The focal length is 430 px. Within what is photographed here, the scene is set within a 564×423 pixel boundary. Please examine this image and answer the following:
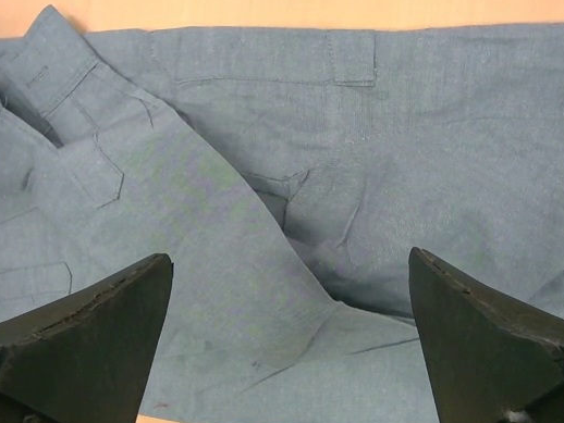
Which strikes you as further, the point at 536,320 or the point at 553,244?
the point at 553,244

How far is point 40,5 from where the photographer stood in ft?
0.995

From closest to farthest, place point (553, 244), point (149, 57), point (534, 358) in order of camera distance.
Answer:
point (534, 358)
point (553, 244)
point (149, 57)

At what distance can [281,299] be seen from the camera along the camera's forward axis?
0.241 m

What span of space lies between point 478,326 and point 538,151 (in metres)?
0.191

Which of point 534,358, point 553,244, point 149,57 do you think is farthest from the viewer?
point 149,57

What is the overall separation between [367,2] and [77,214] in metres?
0.226

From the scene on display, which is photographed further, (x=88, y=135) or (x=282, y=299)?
(x=88, y=135)

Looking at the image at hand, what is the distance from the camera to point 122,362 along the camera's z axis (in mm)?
111

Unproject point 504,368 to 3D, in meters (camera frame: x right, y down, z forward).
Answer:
(0.041, 0.029, 0.077)

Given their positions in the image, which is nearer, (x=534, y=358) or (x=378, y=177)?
(x=534, y=358)

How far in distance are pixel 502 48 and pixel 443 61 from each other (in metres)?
0.033

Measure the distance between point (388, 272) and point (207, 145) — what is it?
0.423 feet

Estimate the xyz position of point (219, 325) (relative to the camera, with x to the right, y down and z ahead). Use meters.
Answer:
(-0.036, 0.067, 0.254)

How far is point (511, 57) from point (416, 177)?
0.283 feet

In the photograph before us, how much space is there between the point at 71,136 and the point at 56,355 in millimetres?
248

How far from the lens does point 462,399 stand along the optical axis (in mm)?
99

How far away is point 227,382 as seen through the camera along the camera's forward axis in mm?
288

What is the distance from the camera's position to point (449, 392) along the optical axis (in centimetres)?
10.8

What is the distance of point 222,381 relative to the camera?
28.8cm

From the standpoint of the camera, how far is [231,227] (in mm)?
253

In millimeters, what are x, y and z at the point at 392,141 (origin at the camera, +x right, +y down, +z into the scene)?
(65, -41, 250)

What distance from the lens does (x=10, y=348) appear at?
0.073 metres
